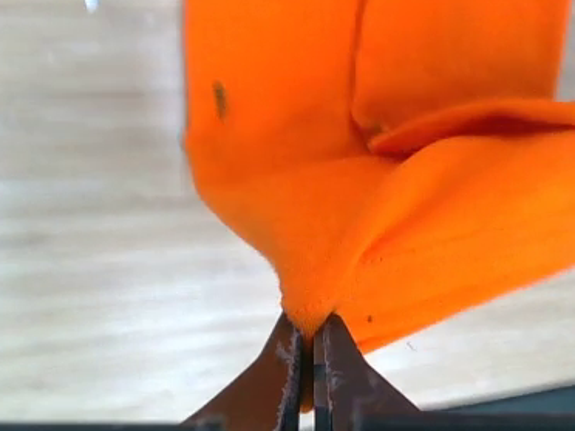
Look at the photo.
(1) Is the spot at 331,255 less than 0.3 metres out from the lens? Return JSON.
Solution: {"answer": true}
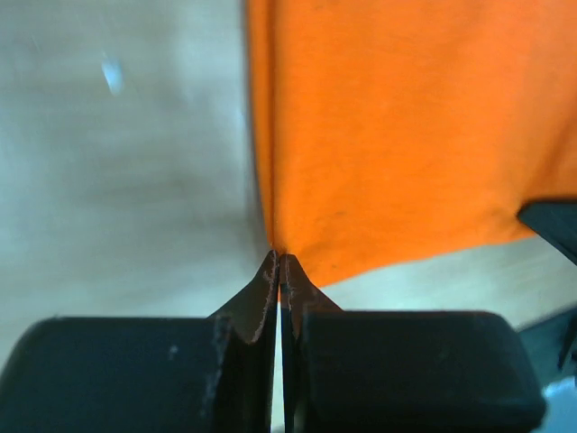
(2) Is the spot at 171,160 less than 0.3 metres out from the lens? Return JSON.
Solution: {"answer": true}
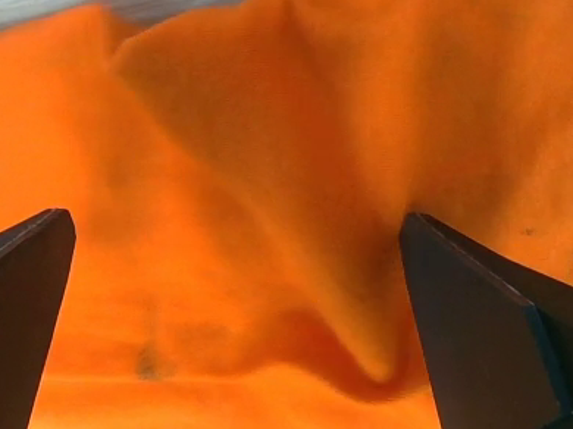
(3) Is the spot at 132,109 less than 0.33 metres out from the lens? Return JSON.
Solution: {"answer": true}
